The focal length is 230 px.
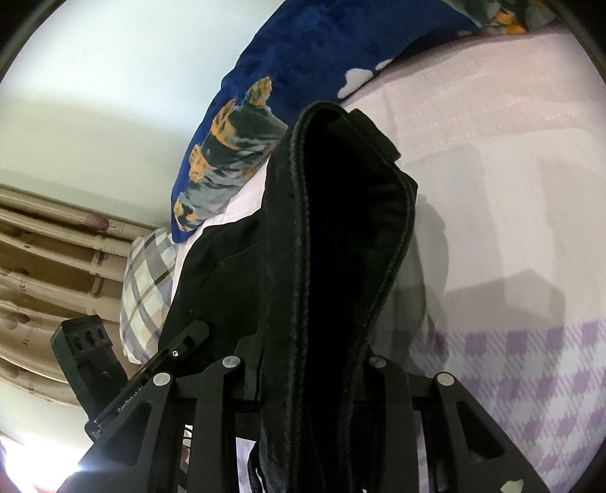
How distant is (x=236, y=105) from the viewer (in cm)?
22.3

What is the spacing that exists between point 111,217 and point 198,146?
3.018ft

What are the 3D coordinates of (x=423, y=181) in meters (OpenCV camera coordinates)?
(0.082, -0.052, 0.136)

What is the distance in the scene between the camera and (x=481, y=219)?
0.339 feet

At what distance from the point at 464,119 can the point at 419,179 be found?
0.202ft

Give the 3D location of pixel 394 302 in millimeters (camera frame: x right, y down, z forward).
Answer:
(59, 28, 138)

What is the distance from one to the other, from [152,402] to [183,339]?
0.127 m

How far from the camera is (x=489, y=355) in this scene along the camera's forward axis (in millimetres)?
85

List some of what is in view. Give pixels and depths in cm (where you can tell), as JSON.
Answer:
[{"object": "waistband", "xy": [341, 235]}, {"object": "plaid pillow", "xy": [148, 288], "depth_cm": 62.5}]

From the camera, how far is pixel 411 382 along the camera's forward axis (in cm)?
6.9

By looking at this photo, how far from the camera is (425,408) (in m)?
0.061

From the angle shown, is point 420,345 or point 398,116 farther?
point 398,116

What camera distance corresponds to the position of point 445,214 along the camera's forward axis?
0.400 feet

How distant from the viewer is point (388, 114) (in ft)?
0.536

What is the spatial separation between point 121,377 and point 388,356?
25.1 centimetres

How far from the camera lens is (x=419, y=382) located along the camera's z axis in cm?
6.9

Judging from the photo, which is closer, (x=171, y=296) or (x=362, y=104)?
(x=362, y=104)

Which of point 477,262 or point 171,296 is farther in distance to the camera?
point 171,296
